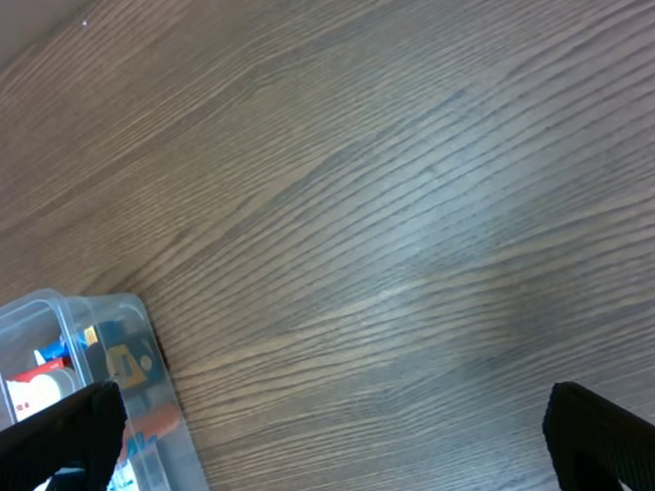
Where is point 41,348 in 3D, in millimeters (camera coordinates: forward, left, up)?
(432, 280, -100)

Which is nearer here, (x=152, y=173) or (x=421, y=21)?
(x=421, y=21)

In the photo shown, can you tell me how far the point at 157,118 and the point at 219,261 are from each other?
0.15 m

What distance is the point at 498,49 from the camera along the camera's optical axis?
0.33m

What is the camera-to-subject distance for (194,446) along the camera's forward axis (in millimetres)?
411

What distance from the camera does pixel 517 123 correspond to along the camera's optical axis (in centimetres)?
32.6

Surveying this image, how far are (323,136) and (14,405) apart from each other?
359mm

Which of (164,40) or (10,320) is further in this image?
(164,40)

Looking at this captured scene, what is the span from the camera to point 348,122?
0.36 metres

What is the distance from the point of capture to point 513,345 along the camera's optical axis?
0.33 m

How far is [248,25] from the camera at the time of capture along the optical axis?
39.1 cm

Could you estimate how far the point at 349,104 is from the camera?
1.196 ft

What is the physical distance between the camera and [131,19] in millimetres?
429

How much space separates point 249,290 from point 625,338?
291mm

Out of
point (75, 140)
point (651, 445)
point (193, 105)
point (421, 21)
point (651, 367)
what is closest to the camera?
point (651, 445)

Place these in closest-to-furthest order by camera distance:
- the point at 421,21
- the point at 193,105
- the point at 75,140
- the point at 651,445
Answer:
1. the point at 651,445
2. the point at 421,21
3. the point at 193,105
4. the point at 75,140

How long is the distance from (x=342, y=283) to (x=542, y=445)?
19.0cm

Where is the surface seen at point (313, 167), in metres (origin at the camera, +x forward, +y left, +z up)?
(0.375, 0.011, 0.066)

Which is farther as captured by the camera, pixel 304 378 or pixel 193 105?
pixel 193 105

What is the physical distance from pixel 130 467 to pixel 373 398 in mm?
201

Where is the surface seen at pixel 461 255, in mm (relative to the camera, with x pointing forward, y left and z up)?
(339, -103, -7)

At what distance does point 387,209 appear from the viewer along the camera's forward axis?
35.6 centimetres

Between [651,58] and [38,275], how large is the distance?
576 mm
